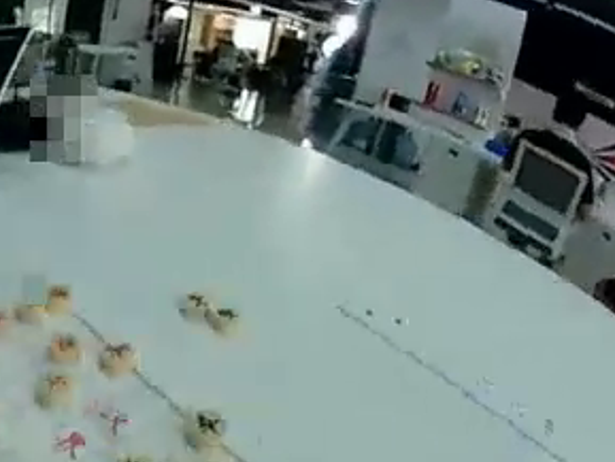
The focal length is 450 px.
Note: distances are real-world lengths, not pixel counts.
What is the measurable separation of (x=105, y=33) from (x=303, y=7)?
2.519m

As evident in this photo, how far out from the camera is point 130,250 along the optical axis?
0.461m

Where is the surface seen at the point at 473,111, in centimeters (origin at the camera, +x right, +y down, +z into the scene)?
(143.4, -104.1, 356.7)

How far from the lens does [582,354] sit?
0.549 meters

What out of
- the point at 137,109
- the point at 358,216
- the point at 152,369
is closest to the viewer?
the point at 152,369

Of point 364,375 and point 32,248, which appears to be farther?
point 32,248

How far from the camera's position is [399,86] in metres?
4.468

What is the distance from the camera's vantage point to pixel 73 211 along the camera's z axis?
1.692ft

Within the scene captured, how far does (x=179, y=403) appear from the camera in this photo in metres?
0.283

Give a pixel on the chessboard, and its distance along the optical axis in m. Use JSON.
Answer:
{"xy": [7, 446], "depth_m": 0.200}

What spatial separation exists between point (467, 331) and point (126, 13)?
5918 millimetres

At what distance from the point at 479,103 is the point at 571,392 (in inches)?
139.58

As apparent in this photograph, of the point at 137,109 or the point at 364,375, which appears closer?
the point at 364,375

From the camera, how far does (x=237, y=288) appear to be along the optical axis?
0.444 m

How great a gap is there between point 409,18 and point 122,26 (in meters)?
3.468

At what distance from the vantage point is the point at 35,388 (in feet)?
0.818

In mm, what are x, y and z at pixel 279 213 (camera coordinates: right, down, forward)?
(-40, -25, 672)

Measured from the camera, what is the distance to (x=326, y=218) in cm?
70.5
